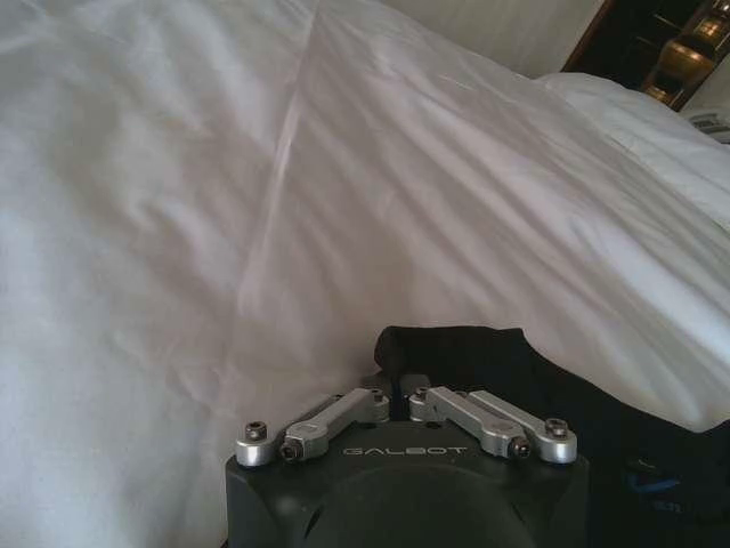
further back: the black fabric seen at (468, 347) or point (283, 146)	point (283, 146)
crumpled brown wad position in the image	not found
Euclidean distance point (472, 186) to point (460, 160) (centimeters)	5.2
